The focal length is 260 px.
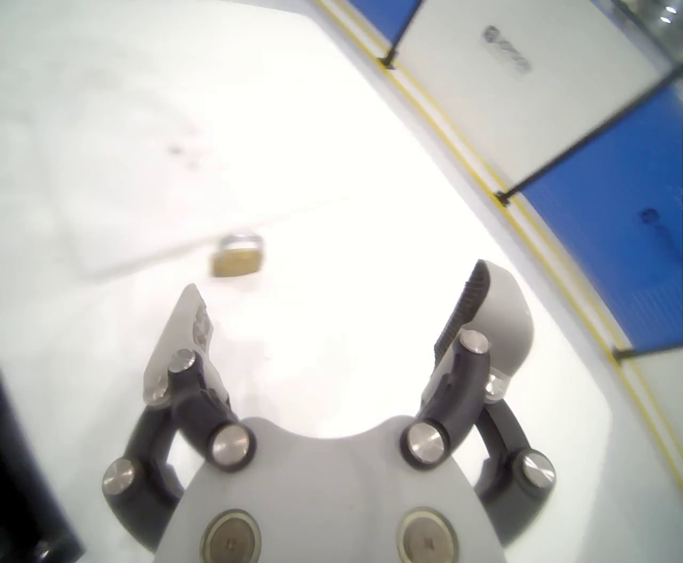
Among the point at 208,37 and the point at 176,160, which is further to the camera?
the point at 208,37

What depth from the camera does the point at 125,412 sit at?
16.9 cm

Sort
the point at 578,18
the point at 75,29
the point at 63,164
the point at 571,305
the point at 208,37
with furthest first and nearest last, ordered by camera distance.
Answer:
the point at 571,305
the point at 578,18
the point at 208,37
the point at 75,29
the point at 63,164

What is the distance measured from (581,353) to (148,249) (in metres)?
2.193

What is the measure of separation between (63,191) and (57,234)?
0.043 metres

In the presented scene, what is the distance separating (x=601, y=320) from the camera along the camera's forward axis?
173.6 centimetres

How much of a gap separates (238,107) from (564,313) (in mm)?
2107

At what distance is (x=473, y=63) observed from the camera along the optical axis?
5.523 ft

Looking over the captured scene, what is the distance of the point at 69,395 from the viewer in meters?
0.160

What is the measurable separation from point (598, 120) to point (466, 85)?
86.6 cm

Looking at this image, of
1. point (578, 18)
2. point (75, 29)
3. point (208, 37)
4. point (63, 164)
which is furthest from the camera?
point (578, 18)

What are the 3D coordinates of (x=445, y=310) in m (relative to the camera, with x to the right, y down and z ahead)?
(0.144, 0.049, 0.331)

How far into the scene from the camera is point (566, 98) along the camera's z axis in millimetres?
1405

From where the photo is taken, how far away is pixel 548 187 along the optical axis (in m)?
1.655

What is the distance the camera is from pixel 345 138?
1.297 feet

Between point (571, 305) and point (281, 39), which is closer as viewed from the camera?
point (281, 39)

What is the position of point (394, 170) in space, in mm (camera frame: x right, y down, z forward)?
(96, -166, 414)

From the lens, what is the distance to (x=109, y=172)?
228 mm

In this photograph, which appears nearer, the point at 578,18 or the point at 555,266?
the point at 578,18

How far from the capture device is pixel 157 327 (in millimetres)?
198

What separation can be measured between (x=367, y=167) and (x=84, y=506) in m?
0.444

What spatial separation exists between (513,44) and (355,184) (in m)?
2.042

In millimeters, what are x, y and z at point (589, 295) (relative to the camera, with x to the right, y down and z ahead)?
(1831, 168, 1730)
